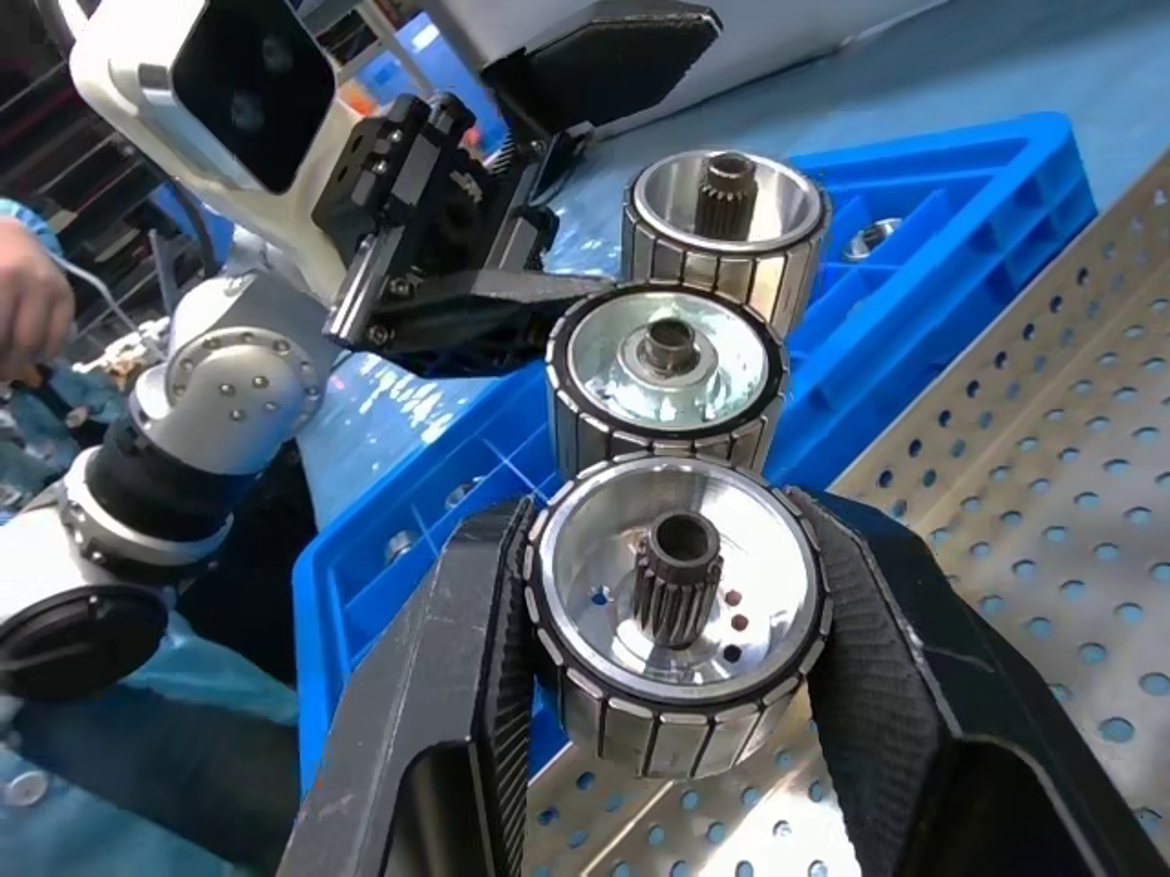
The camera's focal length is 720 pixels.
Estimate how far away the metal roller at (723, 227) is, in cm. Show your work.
Actual size ≈ 3.5 cm
Endpoints: (625, 191), (817, 262)
Apparent size = √((817 − 625)² + (262 − 191)²) = 205 px
Depth = focal length × actual size / apparent size = 720 × 3.5 / 205 = 12.3 cm
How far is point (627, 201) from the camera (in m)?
0.12
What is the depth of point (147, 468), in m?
0.26
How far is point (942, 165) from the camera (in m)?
0.32
